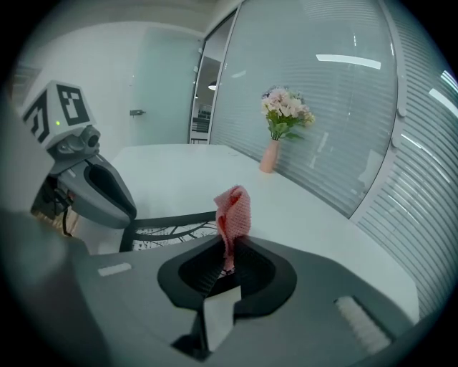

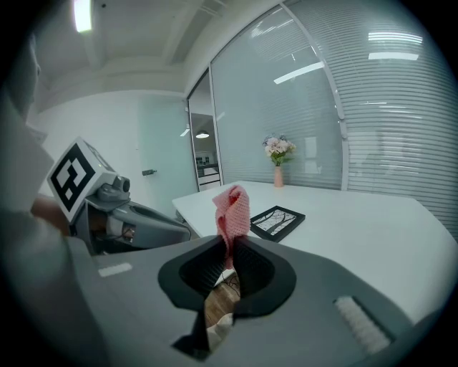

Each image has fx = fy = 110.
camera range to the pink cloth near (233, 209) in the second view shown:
106 mm
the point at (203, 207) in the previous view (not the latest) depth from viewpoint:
195 mm
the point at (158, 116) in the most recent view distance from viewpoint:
1475 mm
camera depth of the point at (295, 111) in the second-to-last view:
234 mm
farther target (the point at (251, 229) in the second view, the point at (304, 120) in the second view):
The point at (304, 120) in the second view
